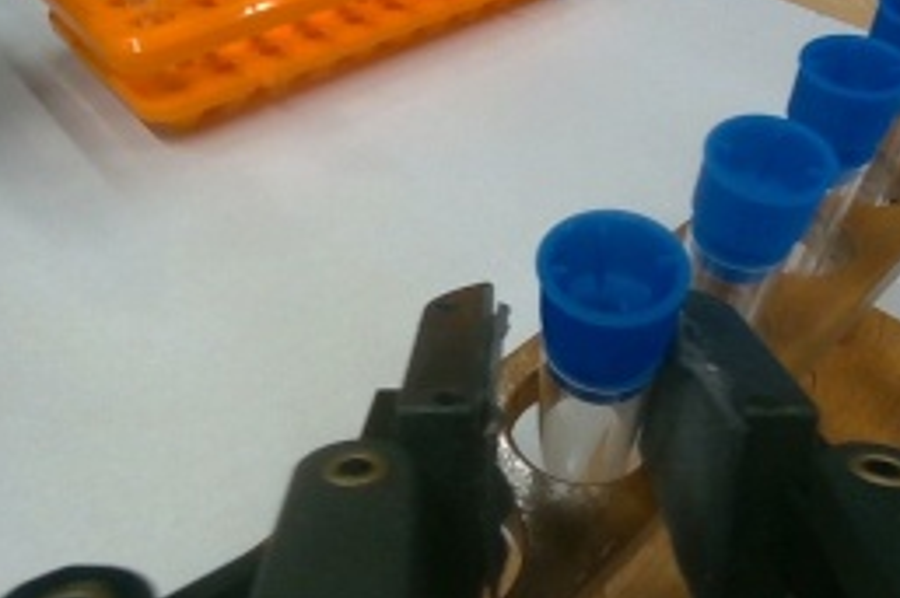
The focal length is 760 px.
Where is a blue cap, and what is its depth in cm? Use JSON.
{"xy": [614, 260], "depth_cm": 8.1}
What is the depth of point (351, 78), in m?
0.353
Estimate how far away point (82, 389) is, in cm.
22.7
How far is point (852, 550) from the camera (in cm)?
6.0
